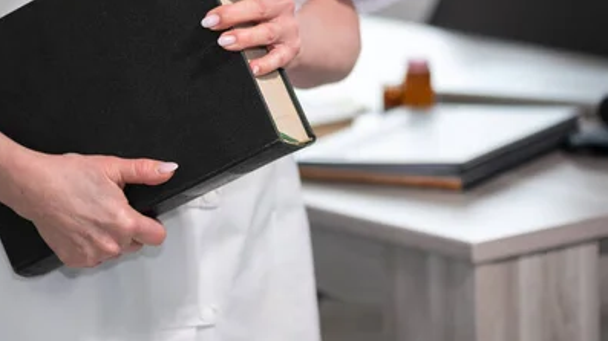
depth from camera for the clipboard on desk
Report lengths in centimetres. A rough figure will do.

258

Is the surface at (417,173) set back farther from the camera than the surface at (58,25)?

Yes.

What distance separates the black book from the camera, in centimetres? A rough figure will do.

193

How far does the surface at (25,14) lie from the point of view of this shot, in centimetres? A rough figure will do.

194

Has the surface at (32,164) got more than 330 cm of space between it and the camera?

No.

